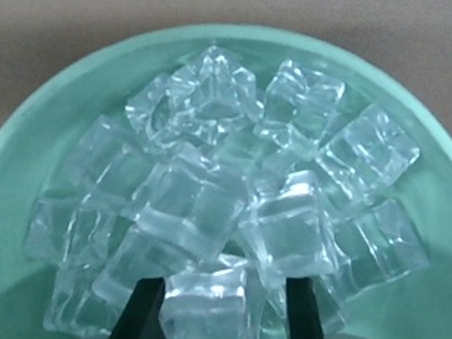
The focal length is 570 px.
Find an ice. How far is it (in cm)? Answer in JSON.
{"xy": [369, 154], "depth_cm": 15.3}
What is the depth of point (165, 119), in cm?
16.0
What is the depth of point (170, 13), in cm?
18.1
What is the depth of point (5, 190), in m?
0.148
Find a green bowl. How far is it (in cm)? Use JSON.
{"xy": [438, 308], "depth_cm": 15.2}
